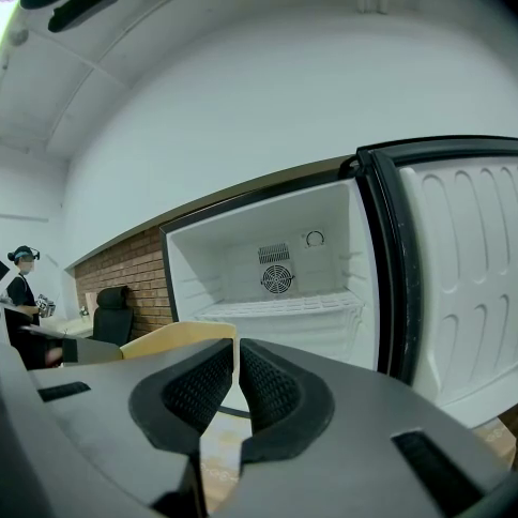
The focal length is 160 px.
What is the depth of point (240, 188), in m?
0.628
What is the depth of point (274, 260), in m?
0.468
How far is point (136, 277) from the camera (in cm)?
106.6
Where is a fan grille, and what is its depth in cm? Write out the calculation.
Pixel: (276, 279)
Edge pixels: (265, 273), (290, 286)
Apparent span = sqrt((290 - 265)**2 + (286 - 273)**2) = 28 px
Real span ~ 8.3 cm
Depth = focal length * real span / apparent span = 160 * 8.3 / 28 = 47.4 cm
